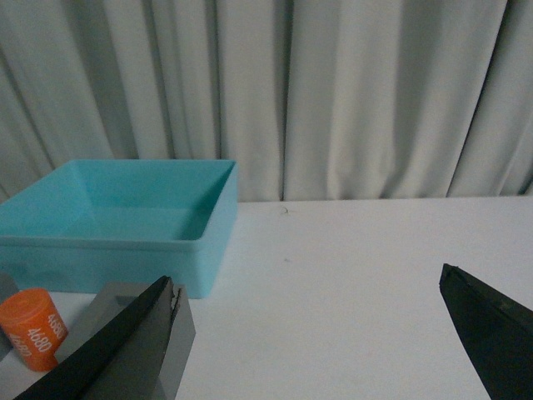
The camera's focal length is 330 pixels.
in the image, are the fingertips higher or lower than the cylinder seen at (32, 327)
higher
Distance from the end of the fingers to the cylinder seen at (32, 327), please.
35.0 centimetres
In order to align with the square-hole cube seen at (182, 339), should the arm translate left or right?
left
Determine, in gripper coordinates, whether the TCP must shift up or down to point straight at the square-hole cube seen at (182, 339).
down
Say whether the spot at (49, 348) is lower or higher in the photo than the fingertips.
lower
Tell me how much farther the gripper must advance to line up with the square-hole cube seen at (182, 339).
16.0 centimetres
